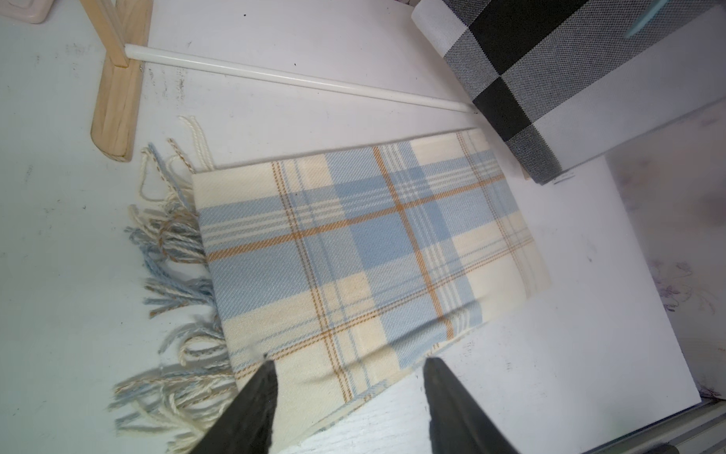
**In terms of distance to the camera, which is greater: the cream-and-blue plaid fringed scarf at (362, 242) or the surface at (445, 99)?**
I think the surface at (445, 99).

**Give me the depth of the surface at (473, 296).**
Depth: 35.2 cm.

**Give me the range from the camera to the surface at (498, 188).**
I'd say 43.1 cm.

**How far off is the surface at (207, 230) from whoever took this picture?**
Approximately 25.1 cm.

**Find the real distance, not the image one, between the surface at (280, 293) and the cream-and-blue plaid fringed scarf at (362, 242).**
10.3 cm or so.

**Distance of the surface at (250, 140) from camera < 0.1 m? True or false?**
false

